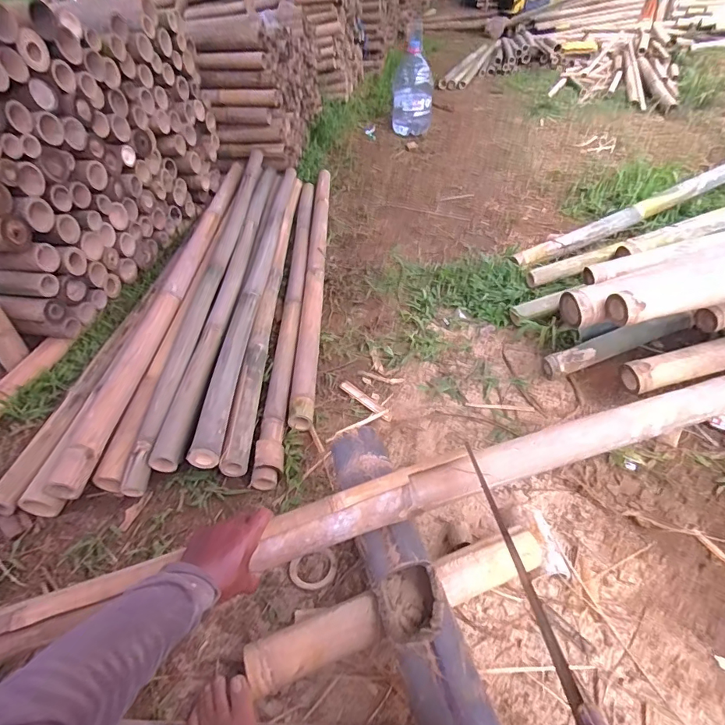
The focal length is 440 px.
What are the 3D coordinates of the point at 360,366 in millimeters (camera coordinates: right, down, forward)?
(-5, 10, 1212)

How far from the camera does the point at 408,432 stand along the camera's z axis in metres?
1.039

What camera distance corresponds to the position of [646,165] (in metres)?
2.062

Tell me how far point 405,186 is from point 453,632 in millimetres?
2116

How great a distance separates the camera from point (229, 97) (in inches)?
79.73

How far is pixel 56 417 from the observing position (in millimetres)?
1014

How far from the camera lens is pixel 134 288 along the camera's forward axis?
1.505m

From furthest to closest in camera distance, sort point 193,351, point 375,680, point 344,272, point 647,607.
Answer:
point 344,272 → point 193,351 → point 647,607 → point 375,680

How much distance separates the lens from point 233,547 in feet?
1.799

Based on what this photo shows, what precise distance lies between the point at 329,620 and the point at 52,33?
161.6 cm

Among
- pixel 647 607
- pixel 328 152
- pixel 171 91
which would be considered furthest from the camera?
pixel 328 152

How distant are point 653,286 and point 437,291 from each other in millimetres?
695

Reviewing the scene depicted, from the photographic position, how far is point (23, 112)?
3.666ft

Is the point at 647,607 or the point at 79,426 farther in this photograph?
the point at 79,426

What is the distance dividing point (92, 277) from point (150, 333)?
0.339m

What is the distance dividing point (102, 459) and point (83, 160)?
92.2cm

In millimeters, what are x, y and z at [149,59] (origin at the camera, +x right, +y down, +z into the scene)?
(-783, -1113, 1600)

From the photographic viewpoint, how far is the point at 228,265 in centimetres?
144.0

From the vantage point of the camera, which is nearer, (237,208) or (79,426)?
(79,426)

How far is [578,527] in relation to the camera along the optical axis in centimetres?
84.5

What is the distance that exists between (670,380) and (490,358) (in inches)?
16.96

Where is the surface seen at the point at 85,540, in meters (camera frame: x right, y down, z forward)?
(-0.530, 0.340, 0.832)
